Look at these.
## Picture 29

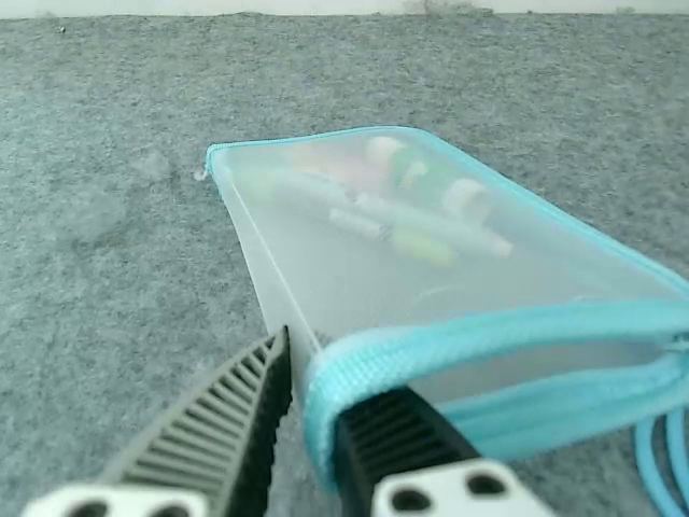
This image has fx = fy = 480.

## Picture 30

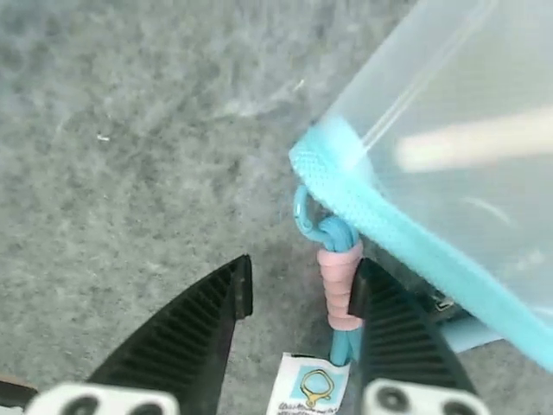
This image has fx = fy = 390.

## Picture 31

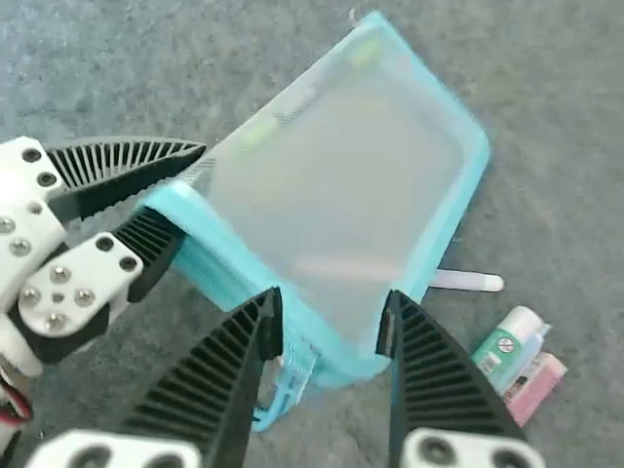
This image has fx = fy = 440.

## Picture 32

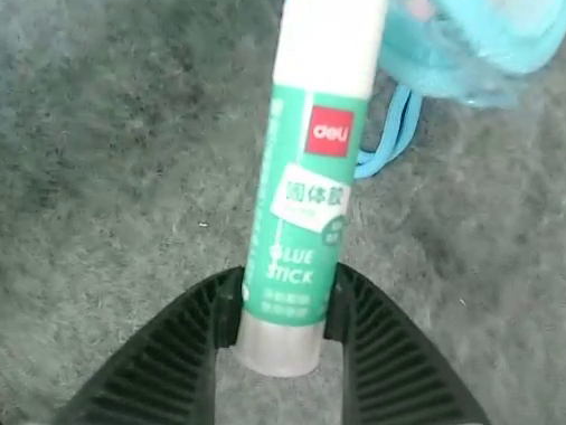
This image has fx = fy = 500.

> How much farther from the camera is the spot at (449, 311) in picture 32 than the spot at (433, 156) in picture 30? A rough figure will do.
111 mm
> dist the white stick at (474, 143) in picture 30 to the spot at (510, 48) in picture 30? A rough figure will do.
26 mm
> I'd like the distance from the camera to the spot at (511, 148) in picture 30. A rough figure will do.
115 mm
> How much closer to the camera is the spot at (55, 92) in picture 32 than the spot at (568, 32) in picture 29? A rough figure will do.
165 mm
